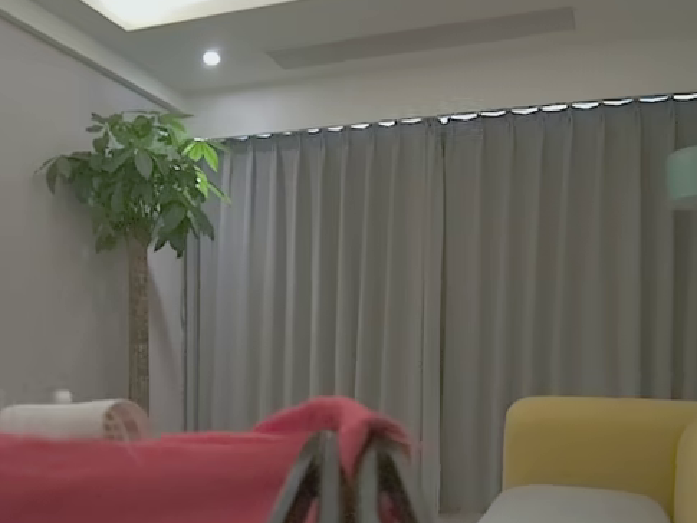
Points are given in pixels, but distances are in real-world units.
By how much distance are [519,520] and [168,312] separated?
108.74 inches

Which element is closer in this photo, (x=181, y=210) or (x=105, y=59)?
(x=181, y=210)

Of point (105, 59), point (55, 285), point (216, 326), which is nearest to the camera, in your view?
point (55, 285)

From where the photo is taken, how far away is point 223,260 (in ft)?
13.907

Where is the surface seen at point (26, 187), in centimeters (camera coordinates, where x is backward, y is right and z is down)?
(-324.4, -143.2, -32.1)

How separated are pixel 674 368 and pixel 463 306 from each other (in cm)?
105.5

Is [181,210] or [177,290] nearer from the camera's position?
[181,210]

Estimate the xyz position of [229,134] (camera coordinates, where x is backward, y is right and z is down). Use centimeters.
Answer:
(-430.4, -69.3, -71.9)

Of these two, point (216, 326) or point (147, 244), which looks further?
point (216, 326)

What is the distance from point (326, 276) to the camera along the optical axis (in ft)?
13.068

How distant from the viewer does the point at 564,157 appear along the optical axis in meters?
3.649

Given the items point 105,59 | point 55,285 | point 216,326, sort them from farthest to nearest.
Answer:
point 216,326
point 105,59
point 55,285

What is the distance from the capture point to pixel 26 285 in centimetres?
316.8

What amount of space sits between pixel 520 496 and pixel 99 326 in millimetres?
2302

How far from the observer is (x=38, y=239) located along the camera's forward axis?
10.727 ft

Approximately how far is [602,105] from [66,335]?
9.244 feet

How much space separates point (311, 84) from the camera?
164.08 inches

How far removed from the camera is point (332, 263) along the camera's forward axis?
3.981 metres

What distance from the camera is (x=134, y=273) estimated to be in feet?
11.610

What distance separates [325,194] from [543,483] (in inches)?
82.17

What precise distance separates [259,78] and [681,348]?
2.667m

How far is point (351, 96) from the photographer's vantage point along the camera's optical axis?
4.072 meters

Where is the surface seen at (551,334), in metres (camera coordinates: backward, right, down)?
(-3.510, 1.005, 0.361)
